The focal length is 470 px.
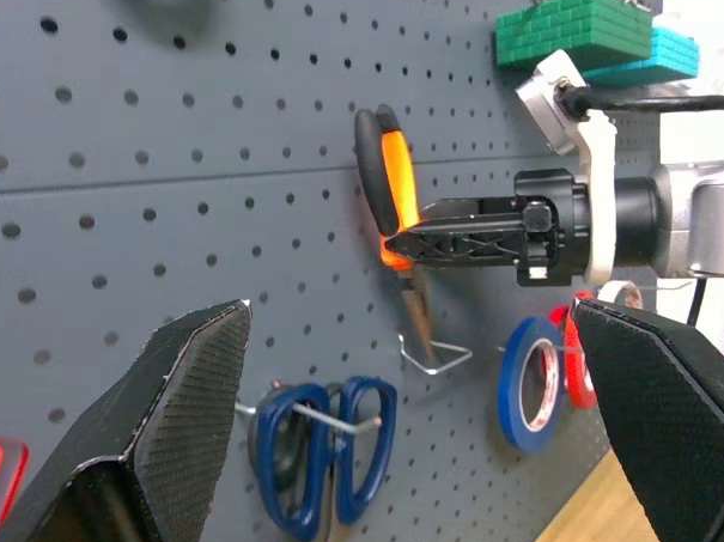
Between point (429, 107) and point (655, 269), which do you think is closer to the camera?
point (655, 269)

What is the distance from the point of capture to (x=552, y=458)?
0.494 metres

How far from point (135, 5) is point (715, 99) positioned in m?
0.260

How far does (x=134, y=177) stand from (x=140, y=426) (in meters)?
0.169

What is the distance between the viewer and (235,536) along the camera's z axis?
0.797ft

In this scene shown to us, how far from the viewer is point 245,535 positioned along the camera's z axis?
247 mm

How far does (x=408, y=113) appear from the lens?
311 millimetres

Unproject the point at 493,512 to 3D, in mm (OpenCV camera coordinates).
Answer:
(118, 217, 418)

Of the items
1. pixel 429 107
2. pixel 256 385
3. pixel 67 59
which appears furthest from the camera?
pixel 429 107

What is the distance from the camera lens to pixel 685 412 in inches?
2.66

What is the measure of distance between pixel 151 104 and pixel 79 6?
0.042 m

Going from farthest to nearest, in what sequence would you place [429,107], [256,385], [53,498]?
[429,107] → [256,385] → [53,498]

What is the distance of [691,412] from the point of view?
0.066 metres

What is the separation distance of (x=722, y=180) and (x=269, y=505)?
0.889 feet

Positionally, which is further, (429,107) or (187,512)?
(429,107)

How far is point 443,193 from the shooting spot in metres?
0.335

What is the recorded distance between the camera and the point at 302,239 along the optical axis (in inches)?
10.26

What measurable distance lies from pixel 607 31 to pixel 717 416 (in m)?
0.374

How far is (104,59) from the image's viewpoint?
19.2 cm

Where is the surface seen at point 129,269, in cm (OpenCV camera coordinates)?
(-10.0, 0.0, 20.4)

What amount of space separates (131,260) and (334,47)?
0.535 ft

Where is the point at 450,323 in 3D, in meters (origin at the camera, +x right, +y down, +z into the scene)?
(0.064, 0.038, 0.343)

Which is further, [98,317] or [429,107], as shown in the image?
[429,107]
